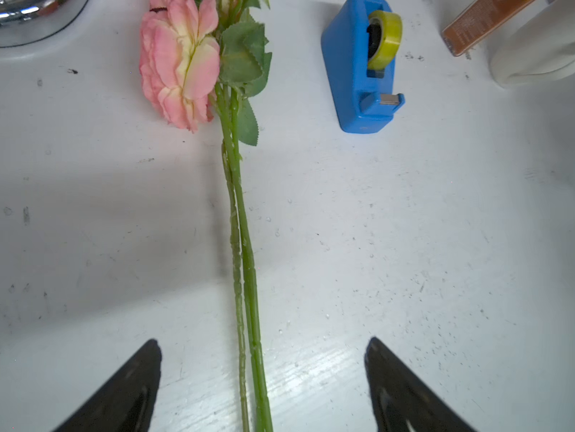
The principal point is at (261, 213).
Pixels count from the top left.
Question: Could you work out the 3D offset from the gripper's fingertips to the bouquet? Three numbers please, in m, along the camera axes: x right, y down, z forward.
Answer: (-0.034, -0.138, 0.054)

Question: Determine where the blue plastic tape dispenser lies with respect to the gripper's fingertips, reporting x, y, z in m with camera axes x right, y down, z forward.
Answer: (0.096, -0.205, 0.135)

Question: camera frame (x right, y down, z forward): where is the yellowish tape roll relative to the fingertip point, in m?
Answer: (0.115, -0.212, 0.124)

